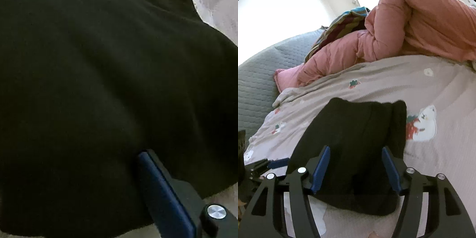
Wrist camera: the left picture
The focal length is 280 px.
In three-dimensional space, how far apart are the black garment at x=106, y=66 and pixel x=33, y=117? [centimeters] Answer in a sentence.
In the real scene, the black garment at x=106, y=66 and pixel x=33, y=117 are separated by 4.0 centimeters, point to point.
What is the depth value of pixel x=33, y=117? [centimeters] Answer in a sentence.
In this image, the depth of pixel x=33, y=117 is roughly 10.3 centimeters.
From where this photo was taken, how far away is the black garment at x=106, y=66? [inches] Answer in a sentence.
In camera coordinates, the black garment at x=106, y=66 has a depth of 4.8 inches.
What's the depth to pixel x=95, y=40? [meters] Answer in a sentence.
In camera coordinates, pixel x=95, y=40 has a depth of 0.127 meters.
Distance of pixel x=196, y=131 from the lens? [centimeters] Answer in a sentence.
The camera sees pixel x=196, y=131 at a depth of 14.5 centimeters.
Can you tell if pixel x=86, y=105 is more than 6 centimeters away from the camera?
yep
